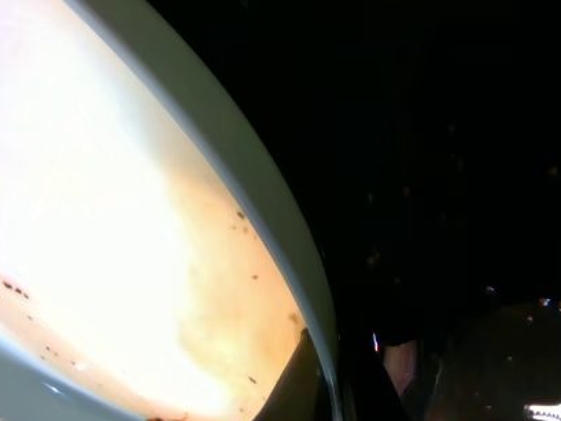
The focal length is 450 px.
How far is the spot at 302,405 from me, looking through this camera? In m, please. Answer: 0.062 m
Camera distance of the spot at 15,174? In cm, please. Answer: 13.6 cm
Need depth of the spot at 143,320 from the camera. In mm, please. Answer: 142 mm
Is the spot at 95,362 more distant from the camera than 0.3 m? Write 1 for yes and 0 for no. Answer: 0
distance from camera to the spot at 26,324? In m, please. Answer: 0.179 m
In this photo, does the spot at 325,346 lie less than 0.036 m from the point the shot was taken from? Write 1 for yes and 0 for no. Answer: 0
